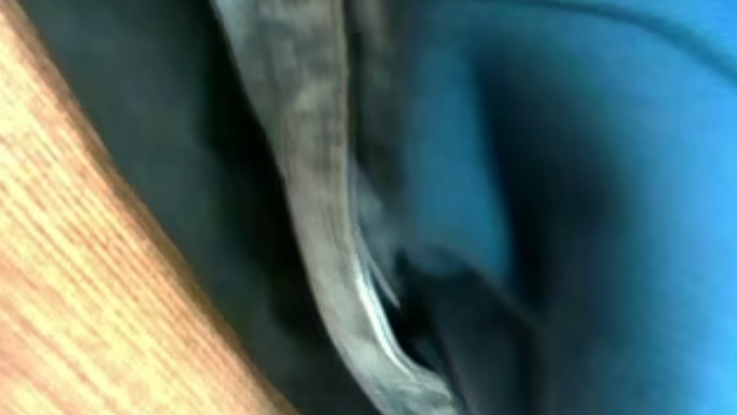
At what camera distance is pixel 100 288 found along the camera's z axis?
18.1 centimetres

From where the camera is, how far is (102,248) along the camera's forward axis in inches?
7.13

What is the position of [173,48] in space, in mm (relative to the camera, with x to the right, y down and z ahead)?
(-40, -33, 169)

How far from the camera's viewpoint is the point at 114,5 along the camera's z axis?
16.6 centimetres

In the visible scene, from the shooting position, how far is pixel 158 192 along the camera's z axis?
0.183 meters

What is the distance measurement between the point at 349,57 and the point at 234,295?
7.8cm

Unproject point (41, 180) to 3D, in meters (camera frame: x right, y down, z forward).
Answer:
(-0.067, -0.005, 0.172)

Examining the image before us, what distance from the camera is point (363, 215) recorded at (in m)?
0.154

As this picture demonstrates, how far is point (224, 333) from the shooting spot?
20.3cm

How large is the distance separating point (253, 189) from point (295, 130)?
0.114 ft

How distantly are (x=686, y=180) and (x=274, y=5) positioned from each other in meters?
0.081

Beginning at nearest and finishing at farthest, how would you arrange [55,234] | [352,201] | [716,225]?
[716,225]
[352,201]
[55,234]

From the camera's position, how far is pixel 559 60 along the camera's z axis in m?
0.117

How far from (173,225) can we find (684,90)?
12.0 cm

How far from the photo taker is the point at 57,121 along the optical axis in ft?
0.571

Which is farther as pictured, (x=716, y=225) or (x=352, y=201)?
(x=352, y=201)

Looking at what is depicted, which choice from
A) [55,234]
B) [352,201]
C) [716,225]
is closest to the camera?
[716,225]

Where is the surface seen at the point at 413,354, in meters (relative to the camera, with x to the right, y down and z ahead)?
(0.010, 0.033, 0.171)

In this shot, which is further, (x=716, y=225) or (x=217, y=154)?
(x=217, y=154)

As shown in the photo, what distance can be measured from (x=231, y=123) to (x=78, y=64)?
3.2cm

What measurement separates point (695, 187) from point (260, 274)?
114 millimetres

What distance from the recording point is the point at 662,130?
11.0 cm
